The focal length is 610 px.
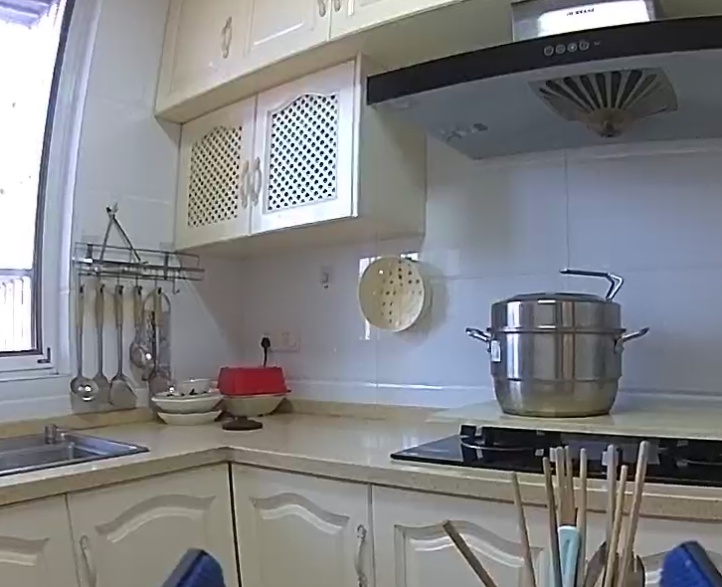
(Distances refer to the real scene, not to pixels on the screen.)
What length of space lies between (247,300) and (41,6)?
1.30 m

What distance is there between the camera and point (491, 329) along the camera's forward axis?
4.055ft

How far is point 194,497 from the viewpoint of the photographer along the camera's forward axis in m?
1.27

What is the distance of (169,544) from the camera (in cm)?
119.7

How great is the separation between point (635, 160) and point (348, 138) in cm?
73.1

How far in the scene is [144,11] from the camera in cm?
187.3

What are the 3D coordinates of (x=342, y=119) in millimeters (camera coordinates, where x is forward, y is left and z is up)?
(1572, 56, 458)

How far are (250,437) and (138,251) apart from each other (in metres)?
0.75

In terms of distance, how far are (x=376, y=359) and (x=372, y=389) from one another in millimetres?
92

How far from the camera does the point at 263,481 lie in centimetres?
129.7

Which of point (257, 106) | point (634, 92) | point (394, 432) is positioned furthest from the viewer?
point (257, 106)

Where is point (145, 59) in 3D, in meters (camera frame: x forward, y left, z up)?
(1.883, 0.738, 0.806)

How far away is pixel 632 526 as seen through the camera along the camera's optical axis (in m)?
0.39

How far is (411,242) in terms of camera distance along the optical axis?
5.901 ft

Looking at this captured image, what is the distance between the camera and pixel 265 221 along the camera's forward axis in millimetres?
1717

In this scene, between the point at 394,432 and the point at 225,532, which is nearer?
the point at 225,532

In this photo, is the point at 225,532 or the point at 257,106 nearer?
the point at 225,532

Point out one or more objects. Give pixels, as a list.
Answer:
- chopsticks (619, 519)
